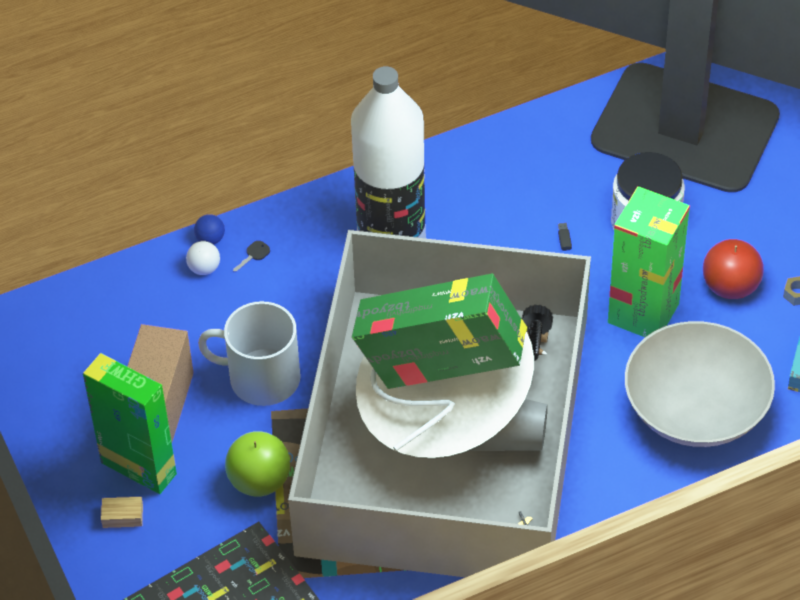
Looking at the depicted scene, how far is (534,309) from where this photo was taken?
3.054 m

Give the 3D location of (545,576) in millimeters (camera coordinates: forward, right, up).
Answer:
(2350, 136, -259)

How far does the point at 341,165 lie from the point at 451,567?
62.68 inches

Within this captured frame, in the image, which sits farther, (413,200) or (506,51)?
(506,51)

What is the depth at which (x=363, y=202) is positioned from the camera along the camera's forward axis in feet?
10.254

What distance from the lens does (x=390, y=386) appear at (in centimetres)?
297.7

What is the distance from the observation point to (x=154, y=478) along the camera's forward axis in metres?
2.975

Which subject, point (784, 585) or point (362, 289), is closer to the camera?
point (784, 585)

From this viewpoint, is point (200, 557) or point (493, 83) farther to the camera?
point (493, 83)

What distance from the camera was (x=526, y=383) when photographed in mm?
2937

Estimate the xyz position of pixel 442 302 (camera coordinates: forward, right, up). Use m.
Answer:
(2.889, 0.049, -0.003)

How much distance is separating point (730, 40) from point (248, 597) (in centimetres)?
93.8

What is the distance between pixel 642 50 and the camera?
454.7 centimetres

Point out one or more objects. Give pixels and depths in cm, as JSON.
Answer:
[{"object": "bottle", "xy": [389, 160], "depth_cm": 304.1}]

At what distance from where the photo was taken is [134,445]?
2942mm

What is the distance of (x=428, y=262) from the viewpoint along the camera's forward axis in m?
3.106

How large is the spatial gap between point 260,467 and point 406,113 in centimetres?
46.0

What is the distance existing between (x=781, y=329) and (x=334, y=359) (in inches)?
22.12
